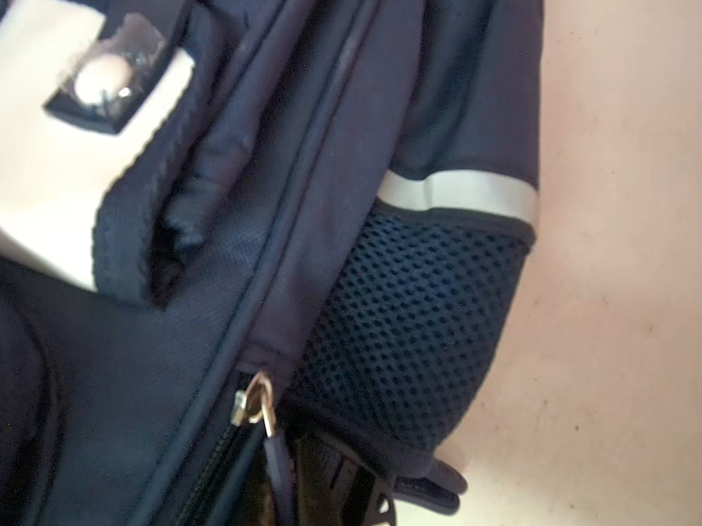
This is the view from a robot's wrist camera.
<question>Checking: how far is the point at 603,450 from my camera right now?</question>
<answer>0.141 m</answer>
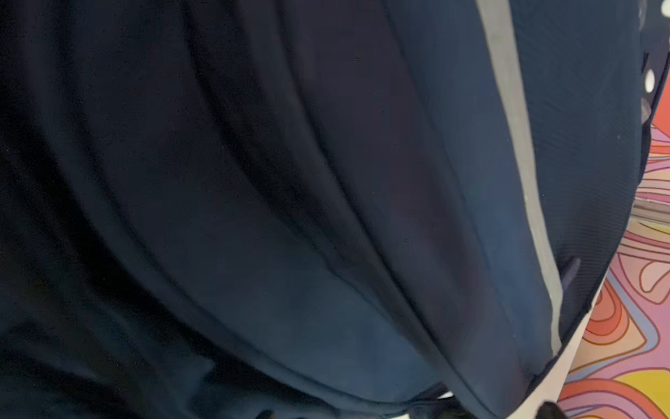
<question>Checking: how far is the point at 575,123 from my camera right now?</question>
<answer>0.112 m</answer>
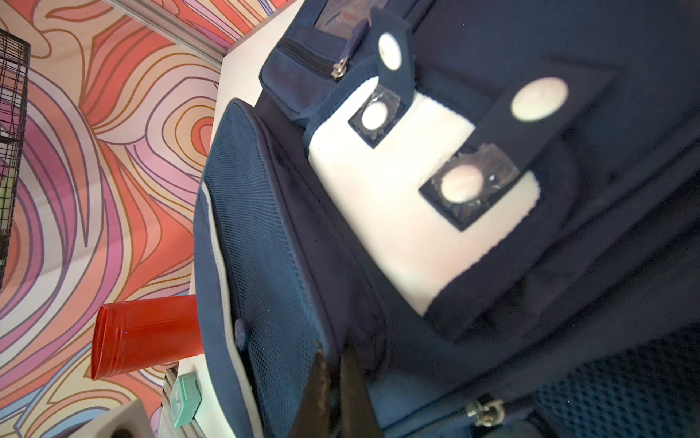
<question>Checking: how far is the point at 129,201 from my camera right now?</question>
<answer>0.510 m</answer>
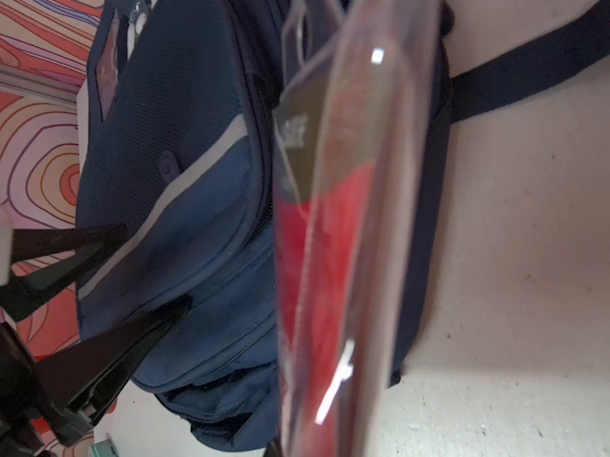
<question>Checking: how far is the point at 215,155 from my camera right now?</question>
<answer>0.186 m</answer>
